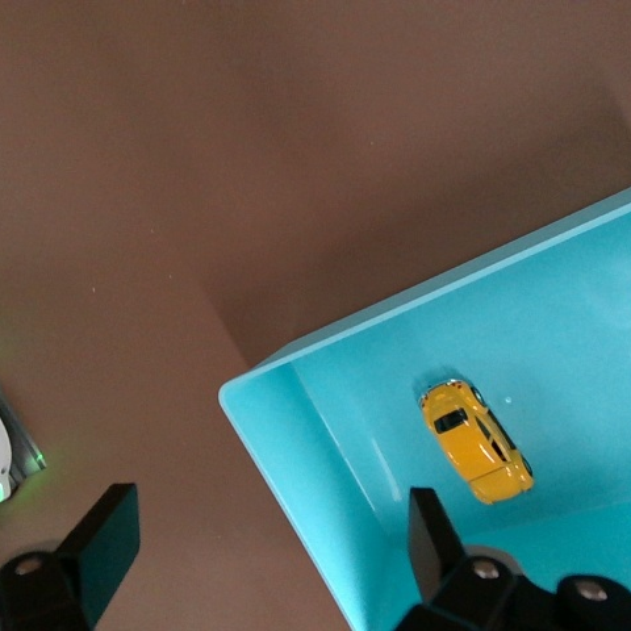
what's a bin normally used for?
It's used for holding or sorting loose items.
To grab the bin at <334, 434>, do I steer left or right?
Easy: right.
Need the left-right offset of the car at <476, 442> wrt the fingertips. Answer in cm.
Should be 13.5 cm to the right.
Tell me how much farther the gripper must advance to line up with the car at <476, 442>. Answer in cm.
About 20.3 cm along the axis.
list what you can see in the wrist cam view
toy car, blue bin, black gripper fingers, part of a white and grey object at the left edge
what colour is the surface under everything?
brown
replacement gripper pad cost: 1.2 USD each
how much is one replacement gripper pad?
1.2 USD
